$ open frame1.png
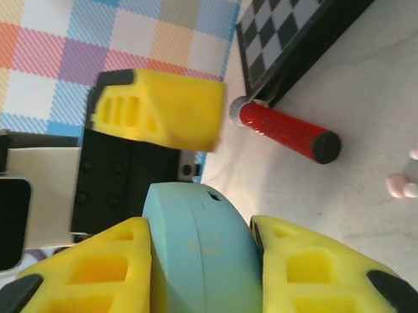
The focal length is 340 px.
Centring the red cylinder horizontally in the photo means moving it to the left.
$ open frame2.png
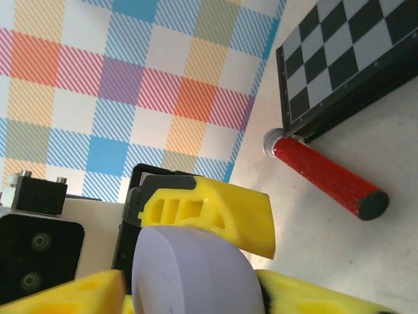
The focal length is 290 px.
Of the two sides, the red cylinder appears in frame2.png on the right.
